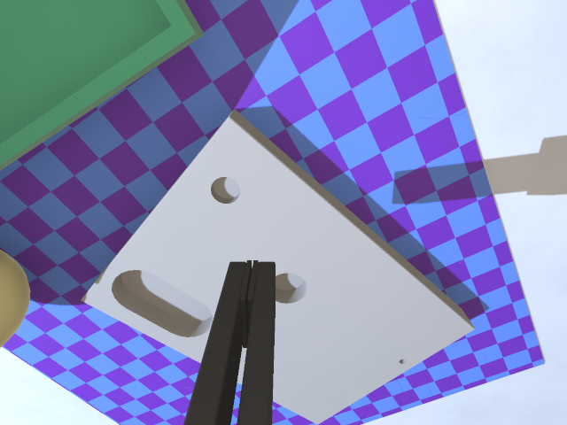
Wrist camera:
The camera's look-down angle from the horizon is 62 degrees.
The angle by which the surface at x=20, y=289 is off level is 74 degrees.
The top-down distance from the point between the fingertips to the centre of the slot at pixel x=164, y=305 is 0.09 metres.
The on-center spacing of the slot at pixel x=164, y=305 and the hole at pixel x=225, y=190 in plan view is 0.08 metres.
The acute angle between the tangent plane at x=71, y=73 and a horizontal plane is 0 degrees.
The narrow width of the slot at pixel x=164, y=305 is 0.03 metres.
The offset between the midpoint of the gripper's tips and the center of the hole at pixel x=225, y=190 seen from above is 0.02 metres.
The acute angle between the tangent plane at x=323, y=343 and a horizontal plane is 0 degrees.
